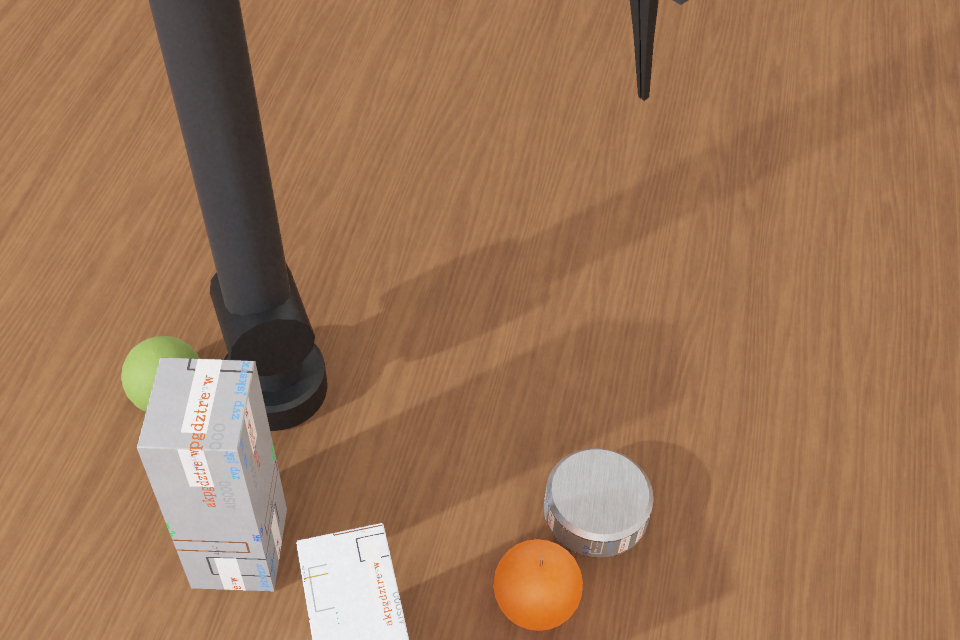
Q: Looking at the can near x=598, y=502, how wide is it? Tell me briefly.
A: About 8.2 centimeters, judging by the image.
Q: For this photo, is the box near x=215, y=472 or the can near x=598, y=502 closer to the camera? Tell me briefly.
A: Should be the box.
